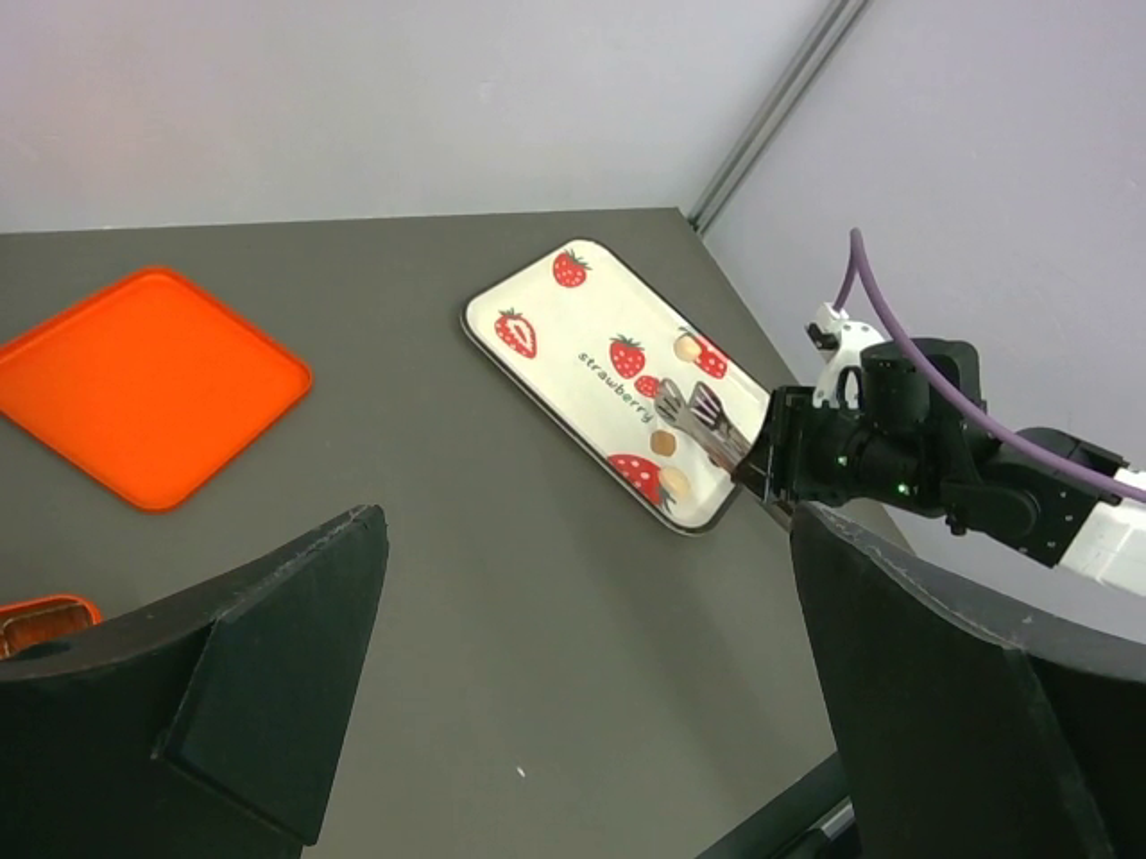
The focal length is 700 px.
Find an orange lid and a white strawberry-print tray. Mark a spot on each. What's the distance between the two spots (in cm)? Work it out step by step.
Orange lid: pixel (149, 383), depth: about 57.4 cm
White strawberry-print tray: pixel (575, 326), depth: about 81.1 cm
Difference across the image: about 36.0 cm
Depth difference = 81.1 - 57.4 = 23.7 cm
Straight-line distance = sqrt(difference across the image^2 + depth difference^2) = sqrt(36.0^2 + 23.7^2) = 43.1 cm
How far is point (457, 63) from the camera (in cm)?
66.5
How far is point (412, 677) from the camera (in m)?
0.54
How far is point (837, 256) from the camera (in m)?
0.91
